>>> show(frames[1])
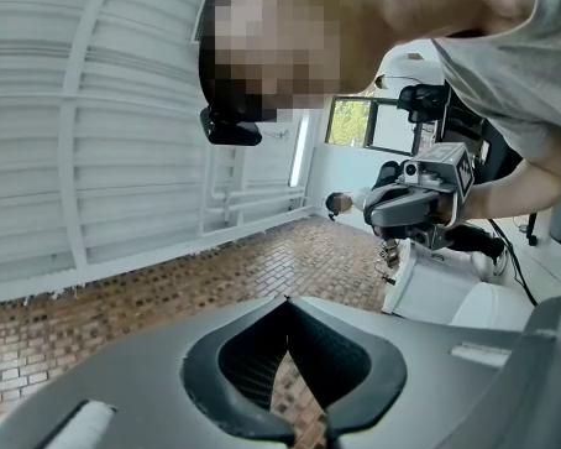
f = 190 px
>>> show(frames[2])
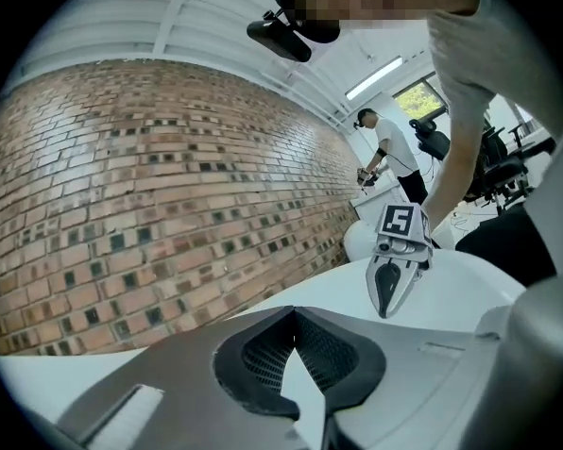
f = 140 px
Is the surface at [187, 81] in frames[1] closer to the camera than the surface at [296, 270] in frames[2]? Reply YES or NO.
NO.

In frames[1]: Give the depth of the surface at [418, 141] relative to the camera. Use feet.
7.1

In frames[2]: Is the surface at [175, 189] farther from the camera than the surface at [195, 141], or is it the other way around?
surface at [195, 141]

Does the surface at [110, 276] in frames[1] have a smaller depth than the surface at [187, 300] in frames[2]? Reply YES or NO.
NO.

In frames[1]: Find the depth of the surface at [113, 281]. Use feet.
3.7

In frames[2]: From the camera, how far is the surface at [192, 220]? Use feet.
1.5

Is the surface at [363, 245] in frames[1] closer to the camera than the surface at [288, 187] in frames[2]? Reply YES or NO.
NO.

